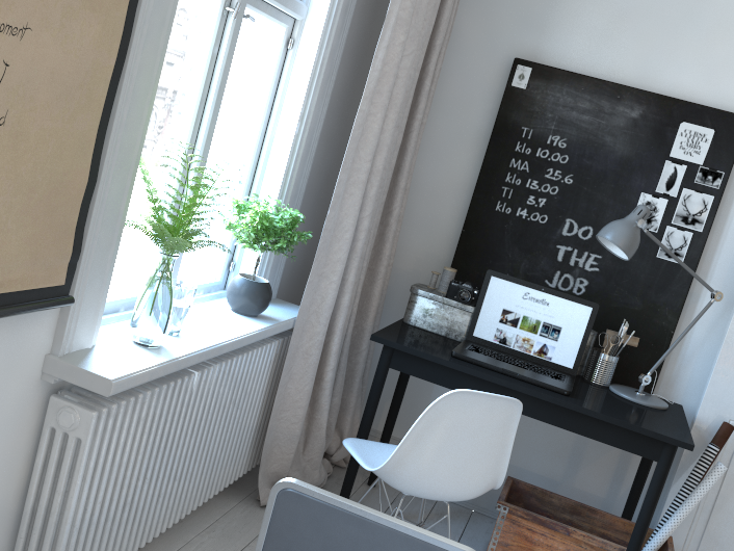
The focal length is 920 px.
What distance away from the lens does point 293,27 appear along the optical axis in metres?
3.19

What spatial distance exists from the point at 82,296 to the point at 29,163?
0.46 m

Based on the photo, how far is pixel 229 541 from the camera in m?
3.12

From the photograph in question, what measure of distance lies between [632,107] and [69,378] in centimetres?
256

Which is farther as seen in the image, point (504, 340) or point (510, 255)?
point (510, 255)

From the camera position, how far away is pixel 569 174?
12.5 ft

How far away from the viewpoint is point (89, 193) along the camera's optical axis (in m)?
2.04

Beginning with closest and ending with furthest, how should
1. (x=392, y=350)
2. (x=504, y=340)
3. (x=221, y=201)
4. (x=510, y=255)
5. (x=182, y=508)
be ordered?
1. (x=182, y=508)
2. (x=221, y=201)
3. (x=392, y=350)
4. (x=504, y=340)
5. (x=510, y=255)

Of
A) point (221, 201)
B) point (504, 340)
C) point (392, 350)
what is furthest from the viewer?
point (504, 340)

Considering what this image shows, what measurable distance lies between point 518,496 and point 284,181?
1.58m

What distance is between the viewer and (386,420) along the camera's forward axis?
394 cm

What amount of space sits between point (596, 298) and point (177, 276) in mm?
1817

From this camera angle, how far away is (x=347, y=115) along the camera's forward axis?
3747 millimetres

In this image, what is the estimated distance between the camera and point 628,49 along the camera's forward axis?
149 inches

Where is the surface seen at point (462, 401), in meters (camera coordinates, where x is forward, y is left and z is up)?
(2.71, -0.28, -0.37)

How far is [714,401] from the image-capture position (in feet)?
11.9

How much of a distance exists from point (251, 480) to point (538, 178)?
1.71 meters

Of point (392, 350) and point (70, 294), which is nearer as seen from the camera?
point (70, 294)

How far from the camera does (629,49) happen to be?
377 centimetres

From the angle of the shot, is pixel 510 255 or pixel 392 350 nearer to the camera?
pixel 392 350

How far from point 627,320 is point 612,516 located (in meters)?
0.79

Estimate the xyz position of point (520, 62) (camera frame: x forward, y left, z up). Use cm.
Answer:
(384, -63, 88)

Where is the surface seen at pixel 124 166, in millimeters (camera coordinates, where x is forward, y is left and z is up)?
(2175, 575, 257)
